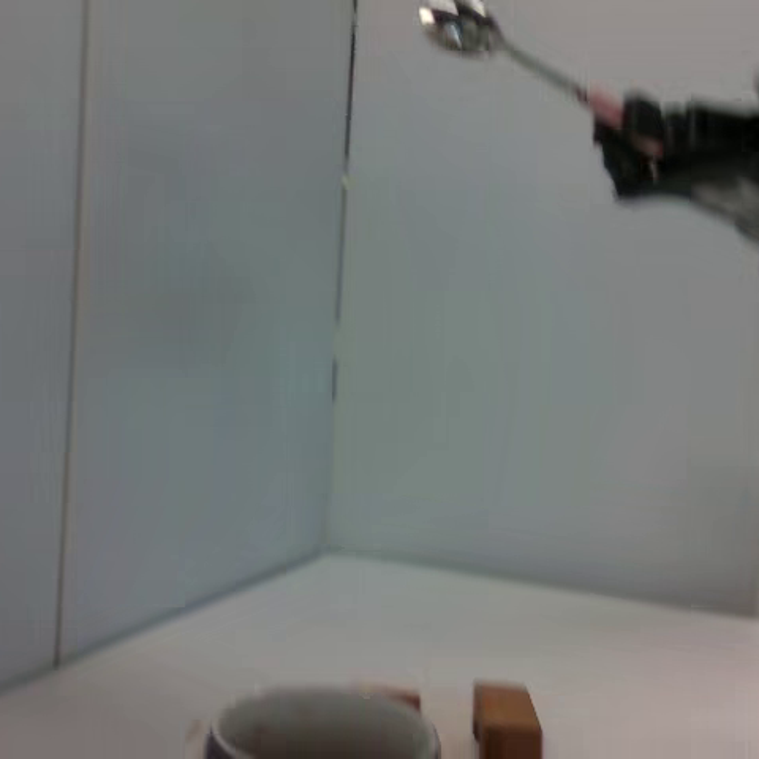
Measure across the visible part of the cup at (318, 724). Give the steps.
Actual span ≈ 7.3 cm
Opposite edges: (214, 724), (430, 724)
Apparent span = 430 - 214 = 216 px
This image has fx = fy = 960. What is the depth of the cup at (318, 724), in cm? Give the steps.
Depth = focal length * actual span / apparent span = 960 * 7.3 / 216 = 32.4 cm
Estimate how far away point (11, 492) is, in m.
0.59
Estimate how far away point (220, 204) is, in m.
0.78
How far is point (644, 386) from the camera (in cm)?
88.5
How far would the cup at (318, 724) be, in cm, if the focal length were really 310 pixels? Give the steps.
Depth = focal length * actual span / apparent span = 310 * 7.3 / 216 = 10.5 cm
